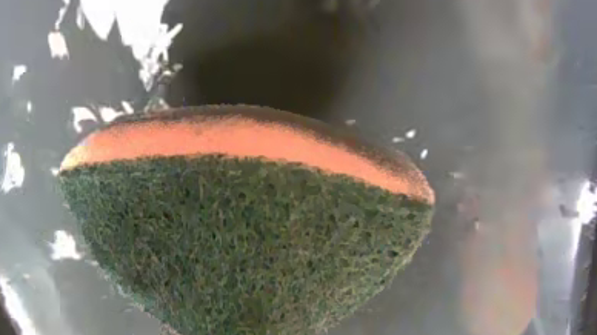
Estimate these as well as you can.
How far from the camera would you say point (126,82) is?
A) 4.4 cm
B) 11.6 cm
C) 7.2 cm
B

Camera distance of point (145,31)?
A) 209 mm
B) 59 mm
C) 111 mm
C

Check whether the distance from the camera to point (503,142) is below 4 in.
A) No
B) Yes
A

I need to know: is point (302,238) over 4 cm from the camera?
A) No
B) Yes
B

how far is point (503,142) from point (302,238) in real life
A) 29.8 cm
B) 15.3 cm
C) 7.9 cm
C

